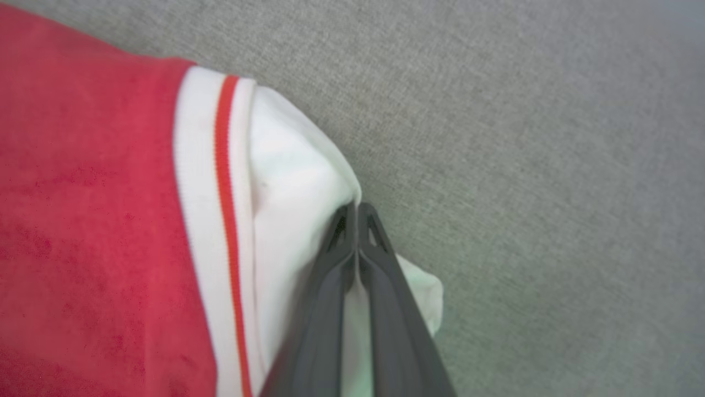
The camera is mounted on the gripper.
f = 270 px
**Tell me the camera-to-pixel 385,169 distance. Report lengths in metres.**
0.10

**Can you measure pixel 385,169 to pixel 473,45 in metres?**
0.06

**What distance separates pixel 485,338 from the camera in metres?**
0.11

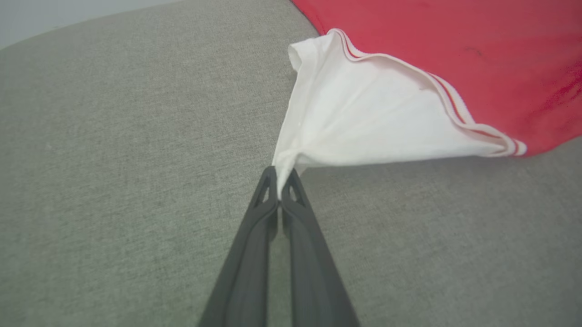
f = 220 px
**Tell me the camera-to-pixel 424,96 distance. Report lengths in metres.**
0.16

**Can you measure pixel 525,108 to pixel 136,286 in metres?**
0.29

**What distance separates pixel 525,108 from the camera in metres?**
0.16

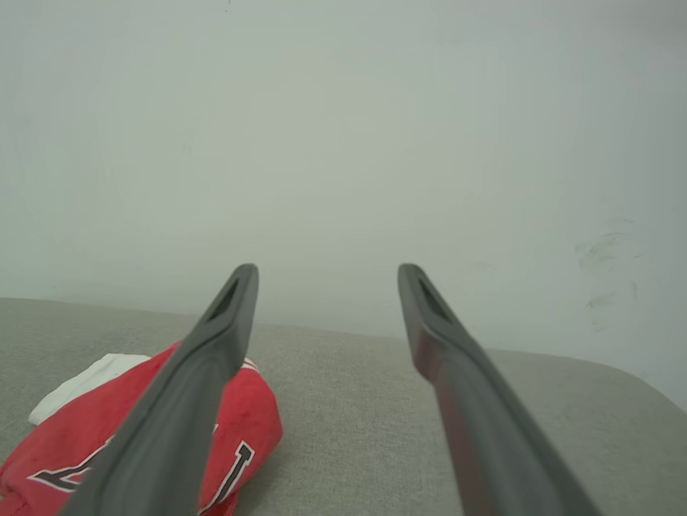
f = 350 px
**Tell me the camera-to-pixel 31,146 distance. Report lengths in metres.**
0.65

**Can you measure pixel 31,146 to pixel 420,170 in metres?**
0.77

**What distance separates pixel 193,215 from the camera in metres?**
0.66

